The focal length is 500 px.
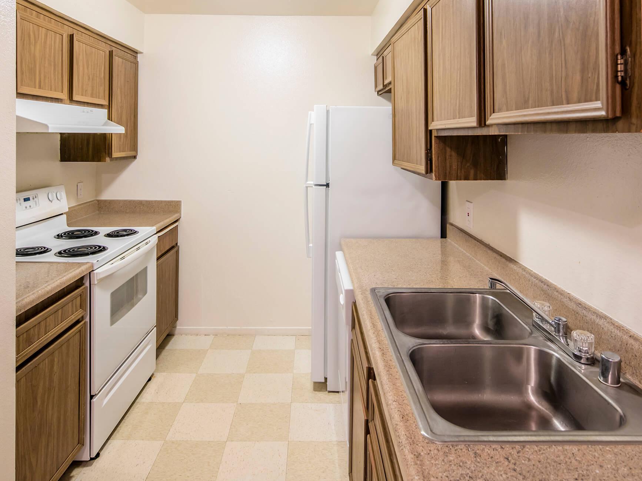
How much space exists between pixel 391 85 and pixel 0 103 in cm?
226

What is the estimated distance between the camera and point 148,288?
9.51 ft

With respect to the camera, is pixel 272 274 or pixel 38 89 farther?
pixel 272 274

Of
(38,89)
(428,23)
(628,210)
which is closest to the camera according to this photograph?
(628,210)

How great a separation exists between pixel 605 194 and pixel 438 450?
824mm

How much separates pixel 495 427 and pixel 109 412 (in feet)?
6.05

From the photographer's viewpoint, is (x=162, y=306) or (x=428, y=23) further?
(x=162, y=306)

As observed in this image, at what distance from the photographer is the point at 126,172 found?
3.65m

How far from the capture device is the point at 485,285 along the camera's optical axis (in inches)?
73.7

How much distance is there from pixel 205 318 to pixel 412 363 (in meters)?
2.85

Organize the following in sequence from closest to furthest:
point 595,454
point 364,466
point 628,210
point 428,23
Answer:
point 595,454 < point 628,210 < point 364,466 < point 428,23

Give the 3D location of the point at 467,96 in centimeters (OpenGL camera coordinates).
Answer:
(44, 44, -151)

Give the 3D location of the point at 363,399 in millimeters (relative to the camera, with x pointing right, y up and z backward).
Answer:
(128, -473, -1510)

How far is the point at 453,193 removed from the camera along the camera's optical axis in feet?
8.93

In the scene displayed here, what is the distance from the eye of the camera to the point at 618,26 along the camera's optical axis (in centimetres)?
74

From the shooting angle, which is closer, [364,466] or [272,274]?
[364,466]

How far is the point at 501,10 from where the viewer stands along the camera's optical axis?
1.23 meters

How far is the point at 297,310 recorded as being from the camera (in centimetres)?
386

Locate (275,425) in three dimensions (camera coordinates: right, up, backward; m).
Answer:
(-0.23, -0.94, -2.57)

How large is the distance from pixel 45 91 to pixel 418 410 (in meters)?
2.31

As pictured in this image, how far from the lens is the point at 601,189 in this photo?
1.30 m

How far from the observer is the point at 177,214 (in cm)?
366

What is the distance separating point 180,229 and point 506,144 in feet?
8.26
